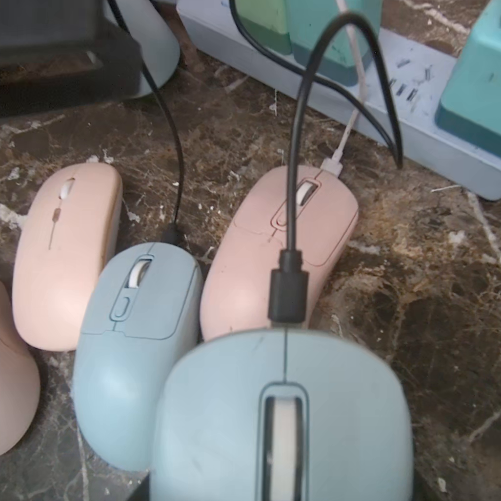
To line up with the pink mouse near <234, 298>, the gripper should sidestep left.
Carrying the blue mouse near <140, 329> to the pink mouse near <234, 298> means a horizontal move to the right in the frame.
